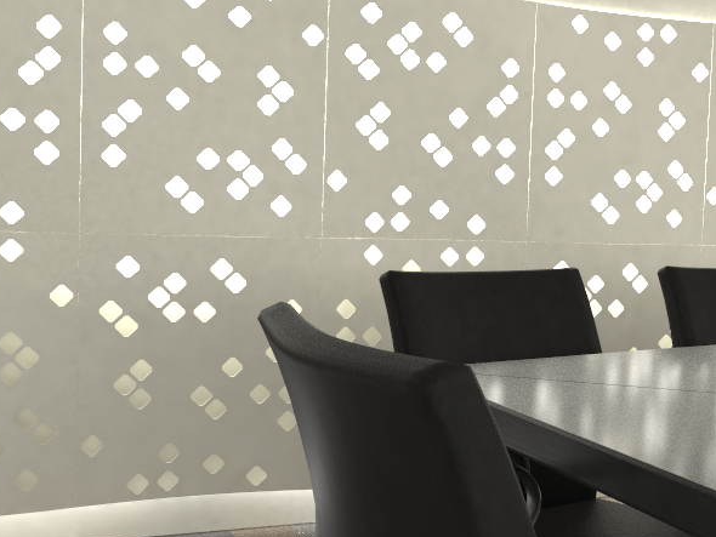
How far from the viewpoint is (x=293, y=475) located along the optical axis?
2.77 metres

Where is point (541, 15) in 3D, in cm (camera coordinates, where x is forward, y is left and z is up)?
(292, -50, 69)

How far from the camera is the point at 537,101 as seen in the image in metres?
2.93

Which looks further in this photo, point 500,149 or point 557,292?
point 500,149

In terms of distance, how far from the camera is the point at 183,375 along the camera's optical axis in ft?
8.67

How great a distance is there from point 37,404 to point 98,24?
89 cm

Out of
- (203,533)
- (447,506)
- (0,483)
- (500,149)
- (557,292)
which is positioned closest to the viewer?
(447,506)

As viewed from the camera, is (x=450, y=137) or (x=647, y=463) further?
(x=450, y=137)

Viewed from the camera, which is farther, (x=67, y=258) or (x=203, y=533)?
(x=203, y=533)

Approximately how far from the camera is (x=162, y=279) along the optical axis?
259 cm

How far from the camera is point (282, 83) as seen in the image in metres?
2.73

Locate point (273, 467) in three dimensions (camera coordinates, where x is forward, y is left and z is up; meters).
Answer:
(2.75, 0.21, -0.51)

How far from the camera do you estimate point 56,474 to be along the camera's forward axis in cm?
254

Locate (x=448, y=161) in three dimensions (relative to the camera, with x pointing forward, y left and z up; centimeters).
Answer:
(286, -24, 28)

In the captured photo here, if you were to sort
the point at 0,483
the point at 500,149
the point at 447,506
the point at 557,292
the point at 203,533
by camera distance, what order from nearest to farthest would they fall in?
1. the point at 447,506
2. the point at 557,292
3. the point at 0,483
4. the point at 203,533
5. the point at 500,149

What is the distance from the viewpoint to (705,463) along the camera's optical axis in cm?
87

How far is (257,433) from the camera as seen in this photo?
2727mm

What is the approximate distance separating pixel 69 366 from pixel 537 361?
1.46 metres

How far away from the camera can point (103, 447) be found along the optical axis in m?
2.59

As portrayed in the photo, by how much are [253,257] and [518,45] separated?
930mm

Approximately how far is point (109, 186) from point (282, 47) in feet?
1.79

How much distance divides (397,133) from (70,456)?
1.14 m

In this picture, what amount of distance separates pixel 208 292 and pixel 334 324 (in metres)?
0.34
